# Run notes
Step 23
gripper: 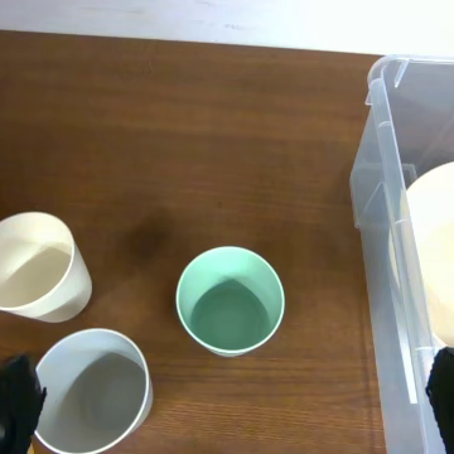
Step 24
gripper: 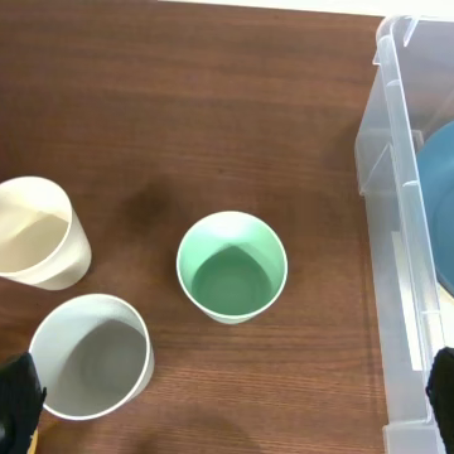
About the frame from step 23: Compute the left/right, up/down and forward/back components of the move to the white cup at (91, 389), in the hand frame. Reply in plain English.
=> It's 12.2 centimetres to the left, 19.6 centimetres down and 17.3 centimetres forward.
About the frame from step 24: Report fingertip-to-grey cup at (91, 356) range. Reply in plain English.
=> I estimate 27.9 centimetres.
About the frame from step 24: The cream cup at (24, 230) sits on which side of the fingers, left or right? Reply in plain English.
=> Left, I think.
